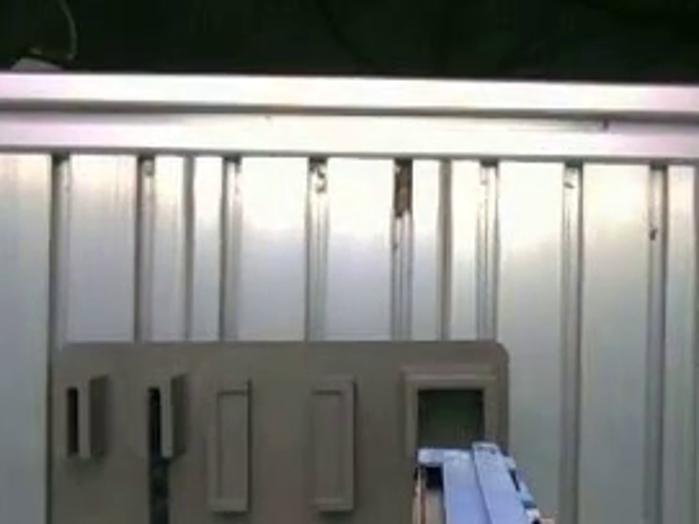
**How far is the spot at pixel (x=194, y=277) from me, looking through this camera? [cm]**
48.1 centimeters

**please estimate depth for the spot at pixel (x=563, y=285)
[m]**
0.473 meters

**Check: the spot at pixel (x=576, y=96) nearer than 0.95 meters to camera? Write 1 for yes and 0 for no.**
1

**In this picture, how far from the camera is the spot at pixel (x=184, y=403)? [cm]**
46.6 centimeters

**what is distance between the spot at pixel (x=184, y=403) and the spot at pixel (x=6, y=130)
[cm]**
15.2 centimeters

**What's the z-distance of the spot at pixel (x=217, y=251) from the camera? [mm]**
481 millimeters

